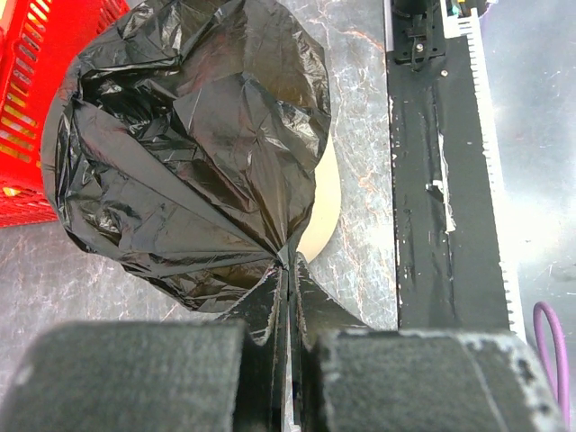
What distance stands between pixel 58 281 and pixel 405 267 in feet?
1.69

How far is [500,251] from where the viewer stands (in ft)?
1.32

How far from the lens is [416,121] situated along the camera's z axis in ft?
1.57

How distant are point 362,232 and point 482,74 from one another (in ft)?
0.90

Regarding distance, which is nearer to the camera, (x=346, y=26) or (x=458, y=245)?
(x=458, y=245)

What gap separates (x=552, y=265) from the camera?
38.7cm

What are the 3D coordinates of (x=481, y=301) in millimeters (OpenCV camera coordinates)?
(212, 94, 393)

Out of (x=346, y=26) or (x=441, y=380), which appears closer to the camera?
(x=441, y=380)

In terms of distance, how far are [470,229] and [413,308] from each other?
117 mm

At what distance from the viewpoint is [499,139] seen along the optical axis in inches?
17.40

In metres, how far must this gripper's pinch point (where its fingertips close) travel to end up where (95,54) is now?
0.26

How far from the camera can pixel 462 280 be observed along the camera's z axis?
15.92 inches

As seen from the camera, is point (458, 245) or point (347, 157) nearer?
point (458, 245)

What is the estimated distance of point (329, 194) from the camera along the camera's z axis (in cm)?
47.5

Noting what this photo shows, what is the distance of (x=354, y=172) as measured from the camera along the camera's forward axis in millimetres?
479

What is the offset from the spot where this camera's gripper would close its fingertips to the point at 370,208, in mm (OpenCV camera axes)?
(102, -31, 310)

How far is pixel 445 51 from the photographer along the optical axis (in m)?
0.49

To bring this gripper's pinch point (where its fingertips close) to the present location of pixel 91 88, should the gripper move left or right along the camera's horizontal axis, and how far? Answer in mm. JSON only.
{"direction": "left", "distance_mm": 151}

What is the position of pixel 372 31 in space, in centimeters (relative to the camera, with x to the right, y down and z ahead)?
(12.2, -28.8, 54.2)

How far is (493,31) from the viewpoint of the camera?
1.608 ft

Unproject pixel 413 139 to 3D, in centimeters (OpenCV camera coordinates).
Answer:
(16.1, -10.3, 47.1)

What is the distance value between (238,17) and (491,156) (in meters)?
0.35

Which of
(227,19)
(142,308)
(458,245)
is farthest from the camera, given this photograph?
(142,308)

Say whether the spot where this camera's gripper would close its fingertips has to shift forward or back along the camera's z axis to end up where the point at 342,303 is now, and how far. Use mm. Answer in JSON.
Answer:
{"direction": "forward", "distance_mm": 282}

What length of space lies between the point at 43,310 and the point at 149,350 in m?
0.64

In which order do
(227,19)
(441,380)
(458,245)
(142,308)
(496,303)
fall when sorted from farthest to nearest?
(142,308)
(458,245)
(496,303)
(227,19)
(441,380)

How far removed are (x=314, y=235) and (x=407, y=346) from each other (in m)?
0.43
